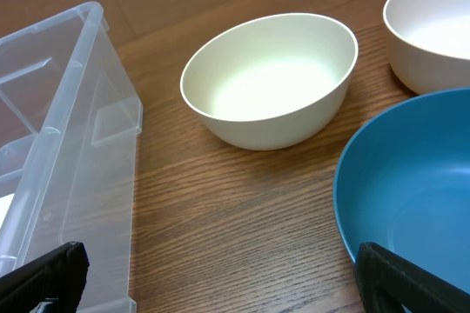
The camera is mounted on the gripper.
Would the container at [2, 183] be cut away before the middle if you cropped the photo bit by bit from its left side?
Yes.
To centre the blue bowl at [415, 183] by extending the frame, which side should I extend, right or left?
Right.
